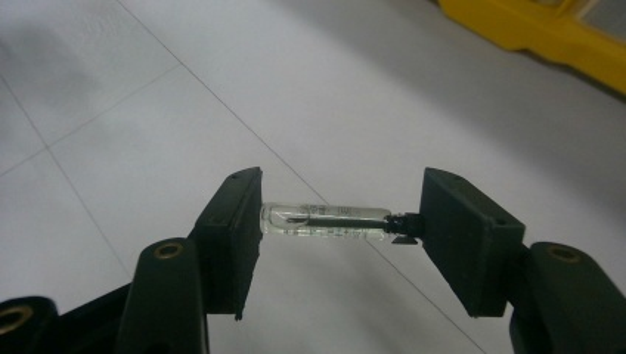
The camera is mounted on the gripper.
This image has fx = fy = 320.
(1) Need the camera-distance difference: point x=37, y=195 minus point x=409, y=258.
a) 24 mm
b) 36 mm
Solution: a
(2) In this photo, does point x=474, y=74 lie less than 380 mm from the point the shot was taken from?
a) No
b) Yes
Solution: b
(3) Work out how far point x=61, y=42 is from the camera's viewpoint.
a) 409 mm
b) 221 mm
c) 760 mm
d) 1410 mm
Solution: b
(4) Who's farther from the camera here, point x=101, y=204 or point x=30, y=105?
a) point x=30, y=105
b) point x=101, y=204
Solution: a
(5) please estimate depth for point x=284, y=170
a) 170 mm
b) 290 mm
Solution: a
